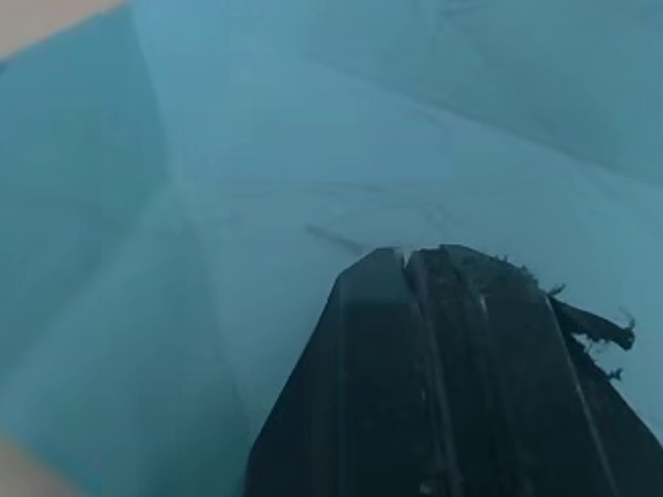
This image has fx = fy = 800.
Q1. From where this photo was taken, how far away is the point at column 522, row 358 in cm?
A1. It's roughly 7 centimetres from the lens.

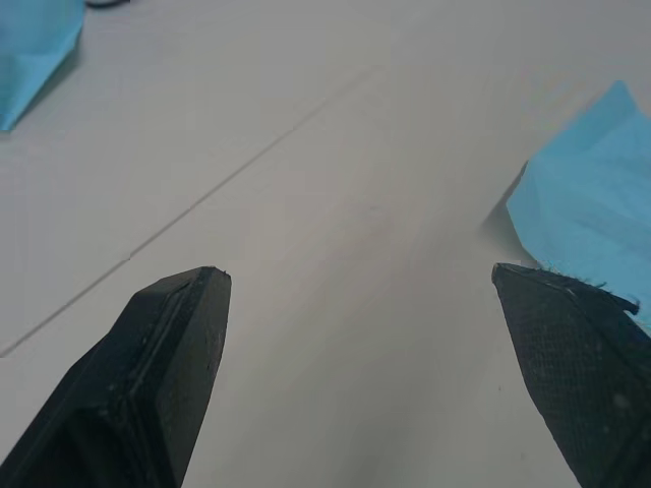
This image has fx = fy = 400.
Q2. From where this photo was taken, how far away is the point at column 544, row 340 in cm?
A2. It's roughly 8 centimetres from the lens.

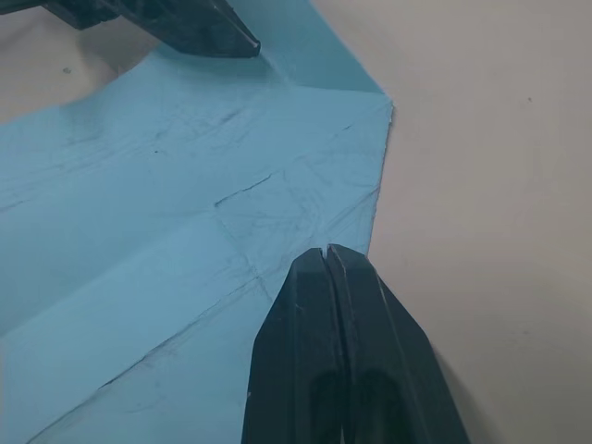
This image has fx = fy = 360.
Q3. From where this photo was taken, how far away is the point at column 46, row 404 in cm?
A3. It's roughly 9 centimetres from the lens.

